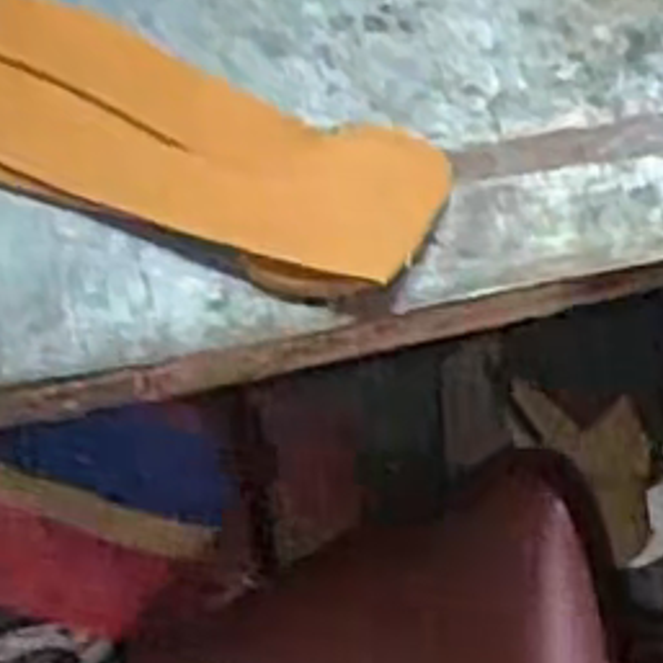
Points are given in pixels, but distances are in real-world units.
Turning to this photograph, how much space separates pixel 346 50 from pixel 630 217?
12.1 cm

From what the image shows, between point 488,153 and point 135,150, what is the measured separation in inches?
4.57

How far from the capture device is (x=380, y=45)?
1.709 feet

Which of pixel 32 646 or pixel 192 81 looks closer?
pixel 192 81

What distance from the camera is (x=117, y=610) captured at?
0.735 meters

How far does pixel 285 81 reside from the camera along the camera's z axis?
50.9 cm

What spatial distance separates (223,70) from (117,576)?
31.8 cm

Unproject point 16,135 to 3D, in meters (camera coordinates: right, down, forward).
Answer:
(-0.101, -0.063, 0.491)

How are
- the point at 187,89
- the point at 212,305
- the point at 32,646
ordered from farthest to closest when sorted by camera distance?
the point at 32,646 > the point at 187,89 > the point at 212,305

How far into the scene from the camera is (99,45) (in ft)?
1.709

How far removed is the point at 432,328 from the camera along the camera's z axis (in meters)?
0.464

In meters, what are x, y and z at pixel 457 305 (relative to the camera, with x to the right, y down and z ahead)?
(0.040, -0.008, 0.457)

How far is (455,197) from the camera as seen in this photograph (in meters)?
0.474

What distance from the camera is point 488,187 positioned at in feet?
1.561

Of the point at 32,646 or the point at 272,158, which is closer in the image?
the point at 272,158

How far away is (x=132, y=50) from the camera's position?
52.1 centimetres

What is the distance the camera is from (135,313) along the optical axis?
1.492ft

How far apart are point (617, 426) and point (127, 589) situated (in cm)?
37.9

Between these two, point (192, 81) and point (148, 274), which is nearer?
point (148, 274)

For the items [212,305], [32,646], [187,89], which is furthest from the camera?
[32,646]

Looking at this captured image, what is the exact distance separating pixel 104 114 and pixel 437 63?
115mm

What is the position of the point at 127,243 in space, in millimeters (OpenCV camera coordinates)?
(-63, -27, 469)

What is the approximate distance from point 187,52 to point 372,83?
0.067 meters
